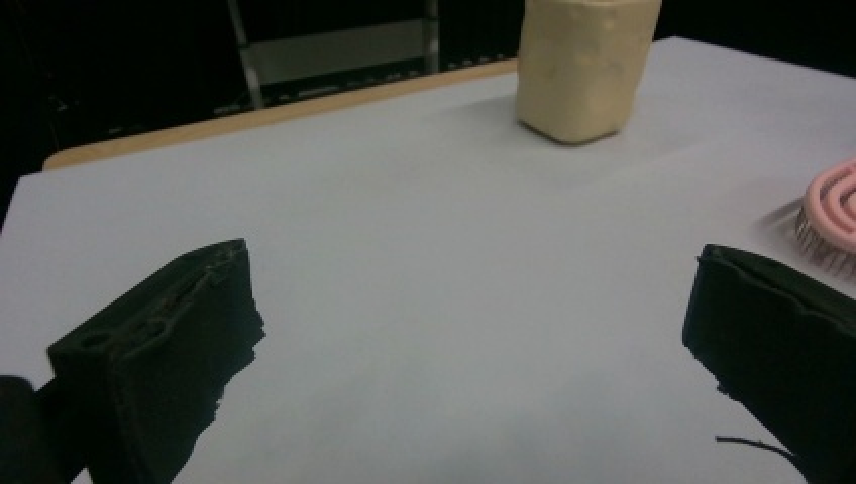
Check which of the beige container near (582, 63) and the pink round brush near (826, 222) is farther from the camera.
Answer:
beige container
